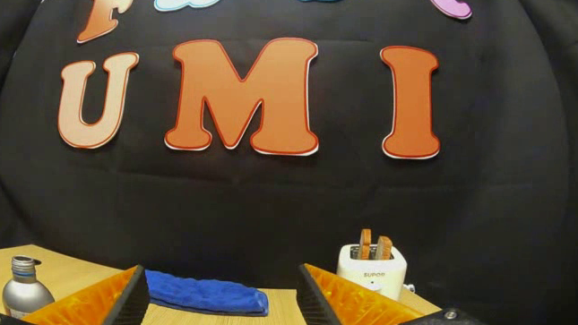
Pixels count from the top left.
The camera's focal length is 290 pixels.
The camera is separated from the spot at pixel (244, 310) by 48.8 centimetres.
The straight-line distance between the spot at pixel (437, 173) and the spot at pixel (414, 43) is 34.8 centimetres.
The distance separating the spot at pixel (355, 69) and the spot at pixel (244, 310) is roughly 62.2 centimetres.
The spot at pixel (197, 181) sits 63.7 centimetres from the camera.
The depth at the spot at pixel (122, 110) is 65.3 centimetres.
Seen from the camera, the spot at pixel (33, 150) lies at a depth of 65.0 centimetres.
Measured in 3D, the distance from the spot at pixel (197, 181) to the spot at pixel (33, 150) is 61.3 centimetres.
